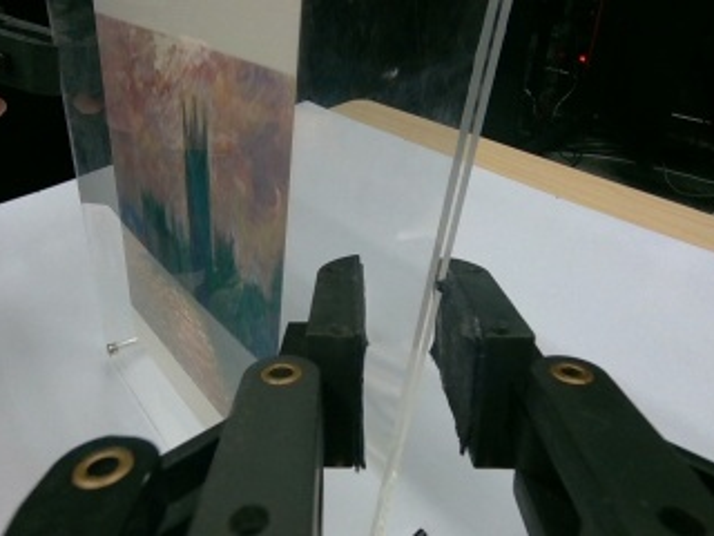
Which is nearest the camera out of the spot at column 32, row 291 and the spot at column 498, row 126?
spot at column 32, row 291
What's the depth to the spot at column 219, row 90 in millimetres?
120
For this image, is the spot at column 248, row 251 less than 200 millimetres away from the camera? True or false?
True
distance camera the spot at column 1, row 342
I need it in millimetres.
352
